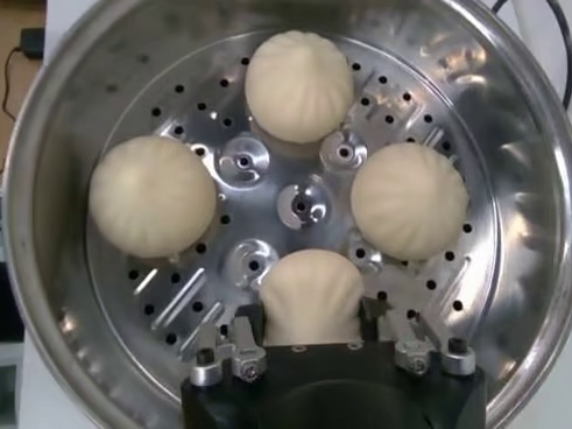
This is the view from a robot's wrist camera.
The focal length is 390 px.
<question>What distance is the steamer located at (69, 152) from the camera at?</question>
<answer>Around 23.0 centimetres.</answer>
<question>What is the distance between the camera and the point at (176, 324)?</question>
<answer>Estimated at 24.1 centimetres.</answer>
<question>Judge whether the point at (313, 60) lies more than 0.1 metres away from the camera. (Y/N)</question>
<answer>Y</answer>
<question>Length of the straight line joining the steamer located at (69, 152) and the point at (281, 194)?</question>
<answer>Approximately 13.4 centimetres.</answer>
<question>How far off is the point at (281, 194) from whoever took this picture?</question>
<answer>The depth is 27.0 centimetres.</answer>
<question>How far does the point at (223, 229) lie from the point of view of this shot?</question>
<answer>Maybe 26.1 centimetres.</answer>
